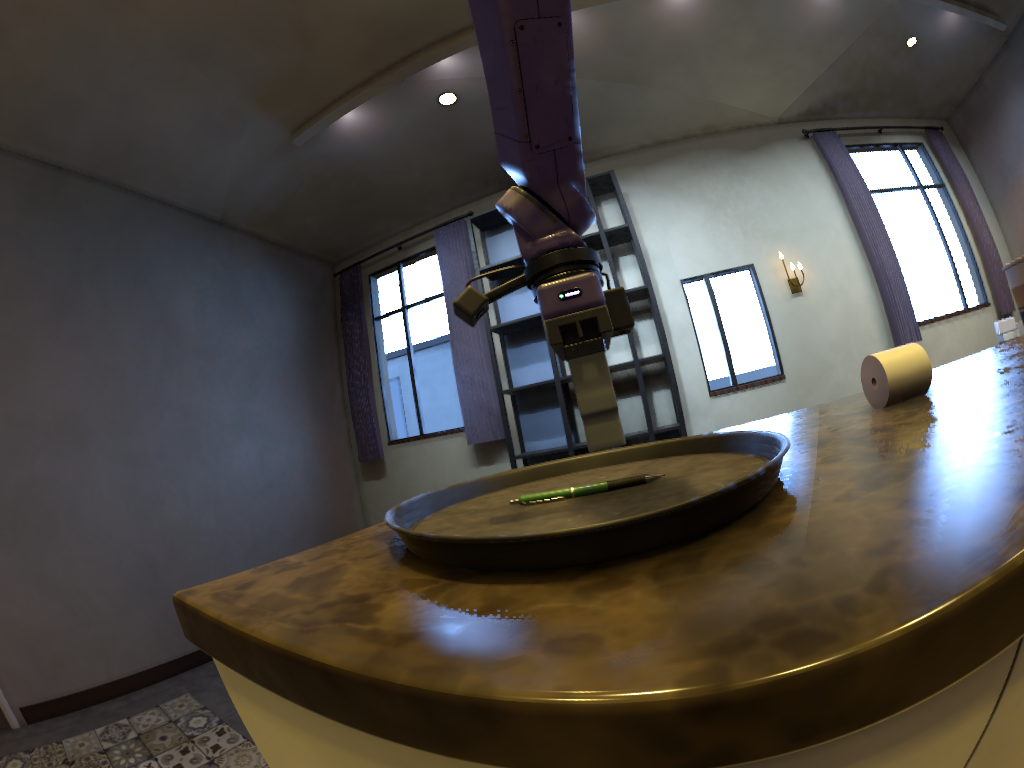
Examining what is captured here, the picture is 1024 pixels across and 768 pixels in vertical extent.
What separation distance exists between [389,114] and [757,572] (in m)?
2.334

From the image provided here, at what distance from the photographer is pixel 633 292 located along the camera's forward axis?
6.944ft

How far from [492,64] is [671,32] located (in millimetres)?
2066

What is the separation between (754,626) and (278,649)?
0.579ft

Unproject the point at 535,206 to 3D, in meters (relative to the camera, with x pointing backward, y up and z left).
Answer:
(-0.306, 0.149, -0.020)

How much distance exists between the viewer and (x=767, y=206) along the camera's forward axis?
80.45 inches

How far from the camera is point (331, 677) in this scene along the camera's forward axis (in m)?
0.104

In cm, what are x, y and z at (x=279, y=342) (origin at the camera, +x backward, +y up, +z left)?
(-253.4, 30.6, 171.7)

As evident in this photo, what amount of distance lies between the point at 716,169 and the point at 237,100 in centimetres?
291.6

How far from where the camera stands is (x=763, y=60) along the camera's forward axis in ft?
4.589

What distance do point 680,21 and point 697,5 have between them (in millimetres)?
137

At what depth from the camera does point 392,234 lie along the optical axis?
117.83 inches

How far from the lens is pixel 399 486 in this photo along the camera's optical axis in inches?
113.28

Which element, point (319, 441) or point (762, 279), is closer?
point (762, 279)

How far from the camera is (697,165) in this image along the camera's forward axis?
221.4cm

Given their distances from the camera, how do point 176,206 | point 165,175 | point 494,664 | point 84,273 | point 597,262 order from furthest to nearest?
point 176,206, point 165,175, point 84,273, point 597,262, point 494,664

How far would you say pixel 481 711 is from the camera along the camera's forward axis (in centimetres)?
8.4

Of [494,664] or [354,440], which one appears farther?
[354,440]

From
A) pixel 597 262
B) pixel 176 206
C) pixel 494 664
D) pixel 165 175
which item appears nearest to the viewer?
pixel 494 664

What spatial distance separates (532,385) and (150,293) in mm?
2405

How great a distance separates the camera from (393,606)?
0.158m

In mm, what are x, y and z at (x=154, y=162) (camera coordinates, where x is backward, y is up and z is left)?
(-1293, 1254, 2024)
